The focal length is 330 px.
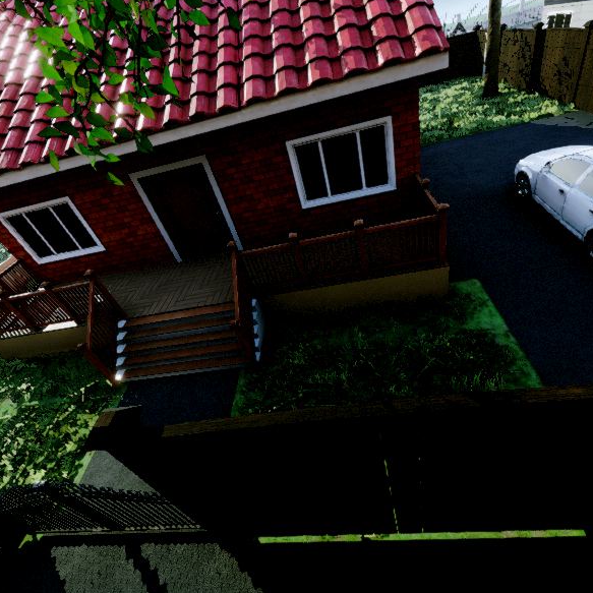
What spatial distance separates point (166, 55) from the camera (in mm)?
6399

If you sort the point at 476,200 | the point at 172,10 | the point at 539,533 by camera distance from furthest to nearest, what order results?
the point at 476,200 > the point at 172,10 > the point at 539,533

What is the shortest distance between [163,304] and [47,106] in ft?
15.2

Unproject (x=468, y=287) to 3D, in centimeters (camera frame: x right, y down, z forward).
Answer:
(325, -18, 607)

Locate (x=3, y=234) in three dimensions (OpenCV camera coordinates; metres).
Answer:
(-7.11, -1.52, 8.05)

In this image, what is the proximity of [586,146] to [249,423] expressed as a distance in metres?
9.43

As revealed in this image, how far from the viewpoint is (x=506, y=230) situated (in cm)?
708

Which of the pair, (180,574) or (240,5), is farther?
(240,5)

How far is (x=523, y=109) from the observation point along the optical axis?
12541 mm

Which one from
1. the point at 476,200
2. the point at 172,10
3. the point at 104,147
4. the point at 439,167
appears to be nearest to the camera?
the point at 104,147

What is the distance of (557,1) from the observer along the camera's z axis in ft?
46.3

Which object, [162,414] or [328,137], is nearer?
[162,414]

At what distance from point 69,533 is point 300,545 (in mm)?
3275

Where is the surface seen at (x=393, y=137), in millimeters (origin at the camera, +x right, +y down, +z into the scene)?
(1844, -3027, 6126)

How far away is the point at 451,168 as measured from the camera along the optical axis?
1028 cm

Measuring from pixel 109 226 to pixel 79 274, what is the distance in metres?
1.94

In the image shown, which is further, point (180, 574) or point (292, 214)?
point (292, 214)

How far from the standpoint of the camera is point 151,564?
13.2 ft

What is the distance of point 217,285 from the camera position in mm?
6898

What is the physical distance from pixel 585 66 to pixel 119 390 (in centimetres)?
1705

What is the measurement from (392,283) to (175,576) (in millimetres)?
5095

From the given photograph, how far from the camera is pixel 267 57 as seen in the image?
18.6 ft

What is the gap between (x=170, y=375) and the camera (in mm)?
6278
